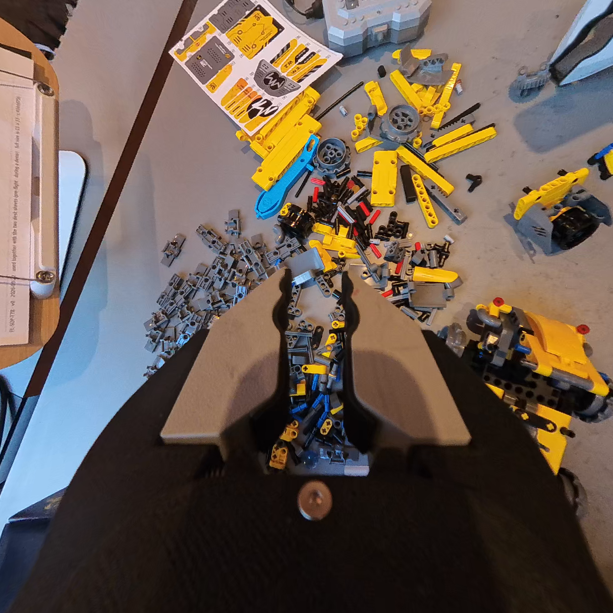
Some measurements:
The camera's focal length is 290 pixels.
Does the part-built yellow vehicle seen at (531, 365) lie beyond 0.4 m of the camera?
Nope
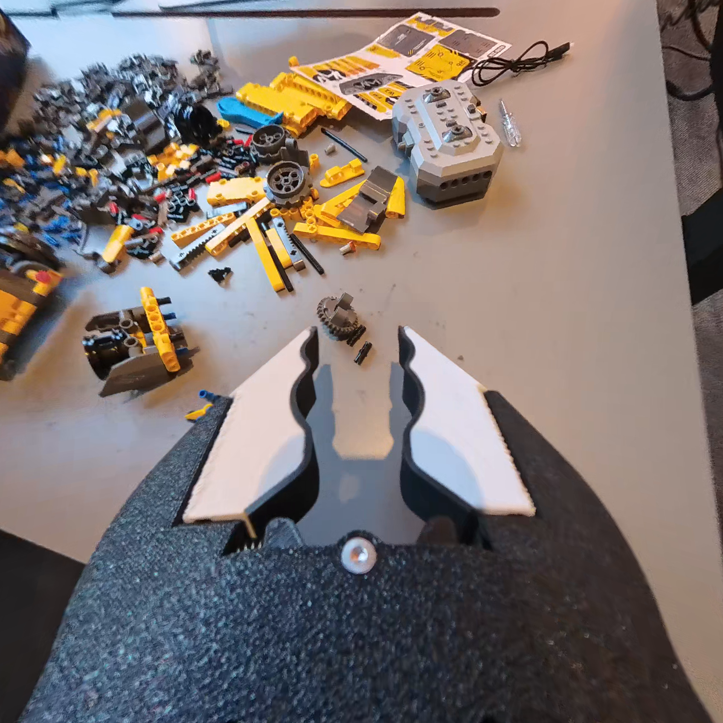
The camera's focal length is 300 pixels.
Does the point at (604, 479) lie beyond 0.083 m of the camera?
Yep
